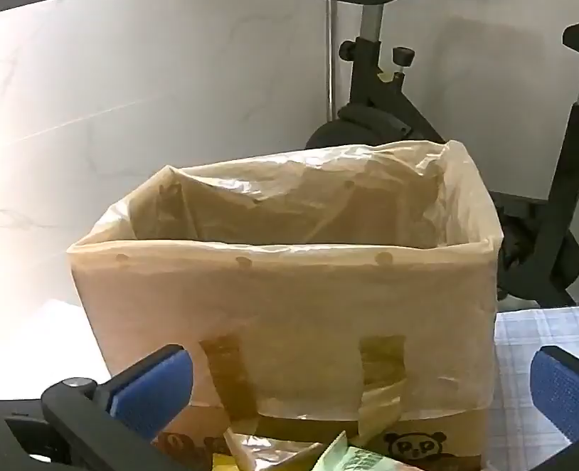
<question>For this image, determine the depth of pixel 366,149. A rough figure will do. Tell me briefly.</question>
<answer>Roughly 0.5m.</answer>
<question>In this picture, how far from the camera is pixel 387,135? A rough figure will do. Tell me briefly.</question>
<answer>The depth is 1.3m.</answer>
<question>Between pixel 28,92 and pixel 301,97, what's the distance? A rough figure will do. Tell me briefly.</question>
<answer>Roughly 0.9m in a straight line.</answer>
<question>Which is the more distant of pixel 174,341 and pixel 28,92? Tell me briefly.</question>
<answer>Pixel 28,92 lies farther out.</answer>
<question>How far off is pixel 334,70 from whoever took this picture? A rough figure will do. Tell me briefly.</question>
<answer>Approximately 1.7m.</answer>
<question>Pixel 334,70 to pixel 366,149, how far? A rough figure will do. Tell me briefly.</question>
<answer>About 1.3m, straight-line.</answer>
